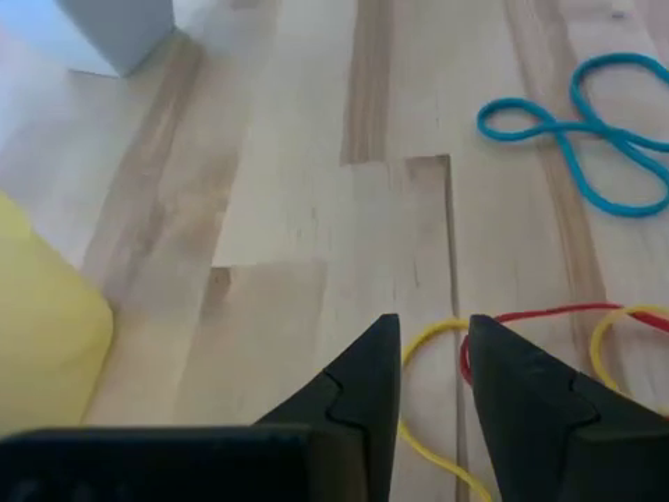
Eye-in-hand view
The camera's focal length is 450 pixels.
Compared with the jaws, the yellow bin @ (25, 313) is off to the left.
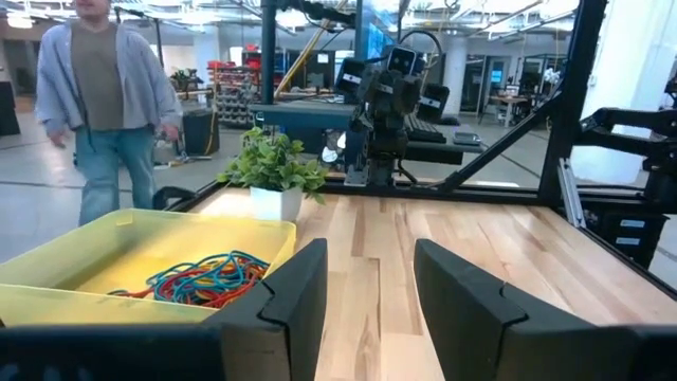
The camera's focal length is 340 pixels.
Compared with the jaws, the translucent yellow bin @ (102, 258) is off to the left.
